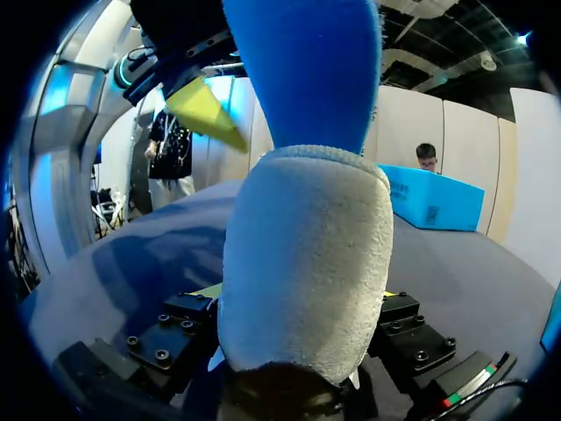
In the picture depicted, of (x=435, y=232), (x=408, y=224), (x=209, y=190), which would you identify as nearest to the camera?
(x=435, y=232)

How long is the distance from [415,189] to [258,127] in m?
1.802

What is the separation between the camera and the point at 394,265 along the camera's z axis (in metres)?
0.225

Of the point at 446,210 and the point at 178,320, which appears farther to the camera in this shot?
the point at 446,210

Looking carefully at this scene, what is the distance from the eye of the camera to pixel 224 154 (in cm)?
186.2

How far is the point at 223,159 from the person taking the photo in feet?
6.162

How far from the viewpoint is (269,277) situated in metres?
0.053

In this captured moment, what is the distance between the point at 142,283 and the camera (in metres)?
0.137

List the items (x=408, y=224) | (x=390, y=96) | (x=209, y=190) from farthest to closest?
(x=390, y=96)
(x=209, y=190)
(x=408, y=224)

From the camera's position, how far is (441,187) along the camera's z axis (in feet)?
1.119

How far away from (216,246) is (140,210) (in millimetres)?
2866

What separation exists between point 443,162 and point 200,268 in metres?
2.247

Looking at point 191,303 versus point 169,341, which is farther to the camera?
point 191,303

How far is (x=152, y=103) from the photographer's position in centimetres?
163.7

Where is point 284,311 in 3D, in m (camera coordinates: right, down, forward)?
(-0.002, 0.028, 0.049)

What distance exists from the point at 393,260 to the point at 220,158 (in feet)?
6.584

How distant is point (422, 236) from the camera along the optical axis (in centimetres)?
33.2

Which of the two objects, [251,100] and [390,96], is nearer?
[390,96]

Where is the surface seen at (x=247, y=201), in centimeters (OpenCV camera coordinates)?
(-1.6, -0.5, 6.3)

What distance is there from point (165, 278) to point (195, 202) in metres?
0.338

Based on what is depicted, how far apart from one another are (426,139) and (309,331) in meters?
2.164

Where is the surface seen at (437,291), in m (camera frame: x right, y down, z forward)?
(0.177, 0.092, 0.159)

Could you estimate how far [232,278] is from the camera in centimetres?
6.1
